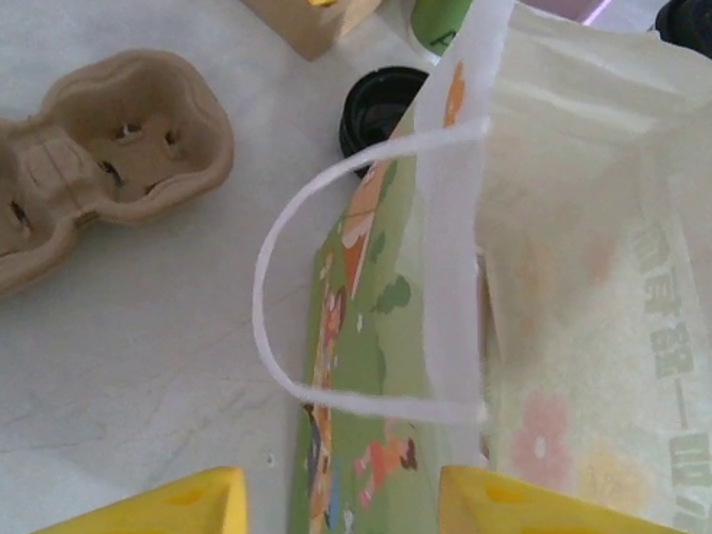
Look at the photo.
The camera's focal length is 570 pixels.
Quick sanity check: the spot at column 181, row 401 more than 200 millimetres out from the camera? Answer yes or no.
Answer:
Yes
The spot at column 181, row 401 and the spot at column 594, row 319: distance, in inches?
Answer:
About 9.8 inches
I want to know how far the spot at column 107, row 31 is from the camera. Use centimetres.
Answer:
About 42.9 centimetres
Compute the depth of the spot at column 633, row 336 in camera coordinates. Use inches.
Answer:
About 10.6 inches
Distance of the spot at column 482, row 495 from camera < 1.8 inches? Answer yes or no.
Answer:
No
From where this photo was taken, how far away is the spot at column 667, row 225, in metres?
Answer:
About 0.247 metres
